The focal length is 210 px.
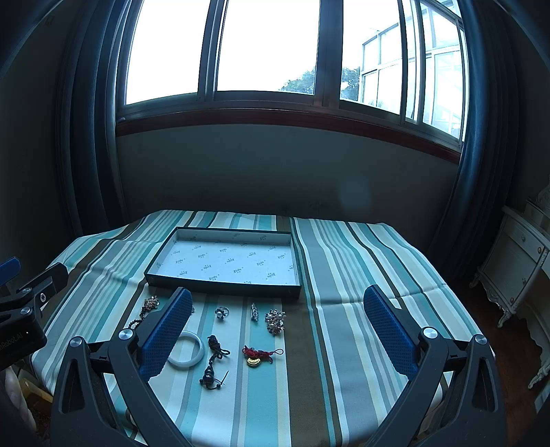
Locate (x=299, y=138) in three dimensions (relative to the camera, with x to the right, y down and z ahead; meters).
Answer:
(0.098, -0.406, 0.863)

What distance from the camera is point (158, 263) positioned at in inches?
17.41

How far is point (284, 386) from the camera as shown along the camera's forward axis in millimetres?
245

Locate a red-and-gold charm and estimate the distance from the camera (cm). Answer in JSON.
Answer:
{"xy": [260, 356], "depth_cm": 28.7}

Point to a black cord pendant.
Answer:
(209, 371)

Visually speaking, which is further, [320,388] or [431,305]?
[431,305]

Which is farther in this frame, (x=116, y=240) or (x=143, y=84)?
(x=143, y=84)

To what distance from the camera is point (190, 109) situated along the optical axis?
80.1cm

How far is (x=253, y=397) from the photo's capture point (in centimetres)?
22.5

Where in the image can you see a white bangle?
(192, 358)

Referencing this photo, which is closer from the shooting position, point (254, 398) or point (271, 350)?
point (254, 398)

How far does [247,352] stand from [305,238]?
0.429m

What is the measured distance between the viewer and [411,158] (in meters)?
0.908

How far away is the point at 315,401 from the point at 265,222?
0.573 meters

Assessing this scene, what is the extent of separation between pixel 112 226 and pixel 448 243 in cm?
191.9

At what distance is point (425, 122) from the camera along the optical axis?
926 mm

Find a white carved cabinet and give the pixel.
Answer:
[515,268]

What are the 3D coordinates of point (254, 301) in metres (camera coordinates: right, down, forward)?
(-0.046, 0.139, 0.395)

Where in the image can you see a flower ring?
[222,314]

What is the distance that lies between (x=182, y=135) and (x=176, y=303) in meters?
0.948

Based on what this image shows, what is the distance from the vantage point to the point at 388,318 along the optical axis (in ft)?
0.270

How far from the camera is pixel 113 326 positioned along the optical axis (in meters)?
0.279
